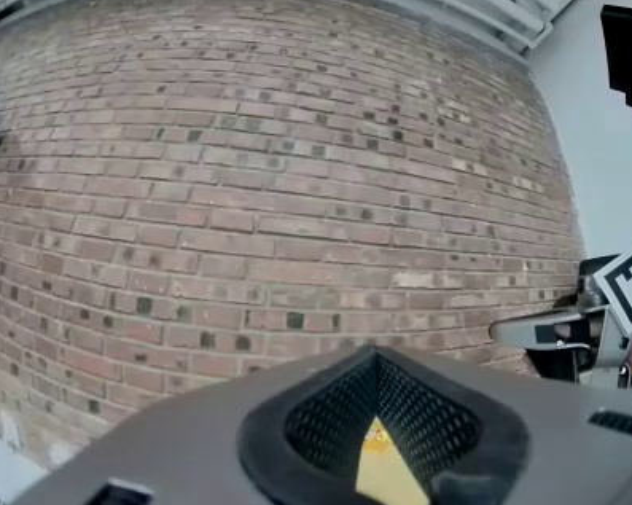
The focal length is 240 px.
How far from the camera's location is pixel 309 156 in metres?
0.67

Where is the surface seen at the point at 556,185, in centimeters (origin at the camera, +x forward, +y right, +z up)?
(77.6, 115.2, 31.8)

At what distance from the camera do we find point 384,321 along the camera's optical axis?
61.0cm

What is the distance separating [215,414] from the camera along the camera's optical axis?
0.07 meters

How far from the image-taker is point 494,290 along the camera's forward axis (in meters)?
0.65

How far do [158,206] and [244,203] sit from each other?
0.24m

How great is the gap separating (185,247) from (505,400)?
672 mm

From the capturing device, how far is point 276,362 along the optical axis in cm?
57.1

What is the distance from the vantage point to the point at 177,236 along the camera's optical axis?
0.60 metres

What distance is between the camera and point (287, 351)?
1.901ft

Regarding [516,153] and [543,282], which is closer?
[543,282]

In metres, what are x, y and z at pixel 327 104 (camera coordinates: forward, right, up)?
(0.711, 0.019, 0.484)

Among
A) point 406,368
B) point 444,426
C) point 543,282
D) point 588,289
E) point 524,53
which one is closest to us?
point 444,426

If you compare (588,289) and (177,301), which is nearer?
(588,289)

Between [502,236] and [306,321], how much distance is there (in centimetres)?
72.2

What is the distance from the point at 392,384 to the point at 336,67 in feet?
3.22

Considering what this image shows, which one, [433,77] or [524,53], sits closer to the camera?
[433,77]

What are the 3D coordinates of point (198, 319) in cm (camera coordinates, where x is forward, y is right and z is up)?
(57.5, -28.8, -16.2)

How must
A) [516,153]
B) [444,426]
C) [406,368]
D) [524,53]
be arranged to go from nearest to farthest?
[444,426] → [406,368] → [516,153] → [524,53]

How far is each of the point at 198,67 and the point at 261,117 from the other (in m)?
0.34

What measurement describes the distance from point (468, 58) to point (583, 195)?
38.58 inches

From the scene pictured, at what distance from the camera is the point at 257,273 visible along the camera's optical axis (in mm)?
606

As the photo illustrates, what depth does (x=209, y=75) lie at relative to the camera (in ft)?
2.27
